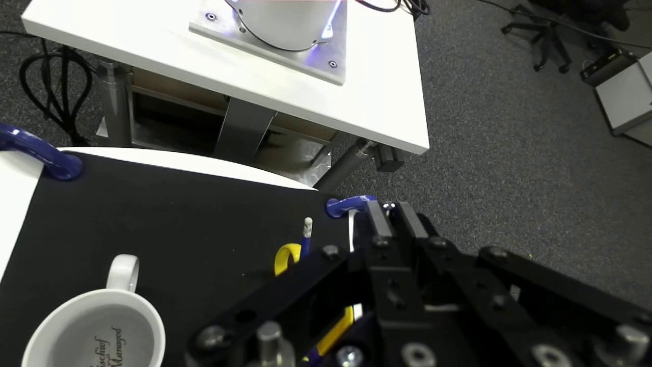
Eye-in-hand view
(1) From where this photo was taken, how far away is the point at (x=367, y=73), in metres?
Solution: Estimated at 0.63 m.
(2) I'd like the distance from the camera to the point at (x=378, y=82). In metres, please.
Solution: It's roughly 0.63 m from the lens.
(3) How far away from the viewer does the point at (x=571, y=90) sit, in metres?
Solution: About 2.74 m.
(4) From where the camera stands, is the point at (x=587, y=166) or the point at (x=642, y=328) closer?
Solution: That would be the point at (x=642, y=328).
